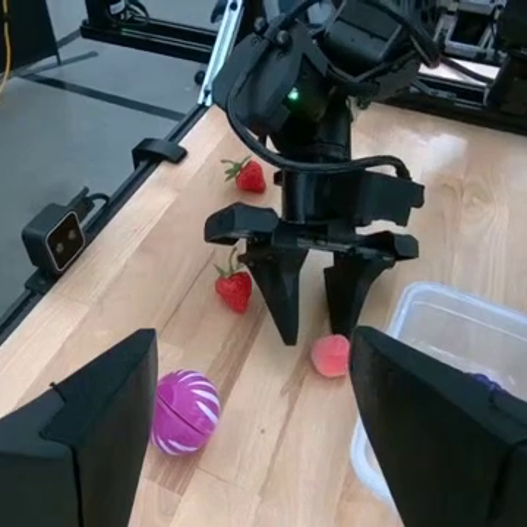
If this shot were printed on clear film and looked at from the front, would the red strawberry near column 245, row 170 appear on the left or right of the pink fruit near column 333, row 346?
left
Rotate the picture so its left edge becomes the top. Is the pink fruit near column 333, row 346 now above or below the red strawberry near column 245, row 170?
below
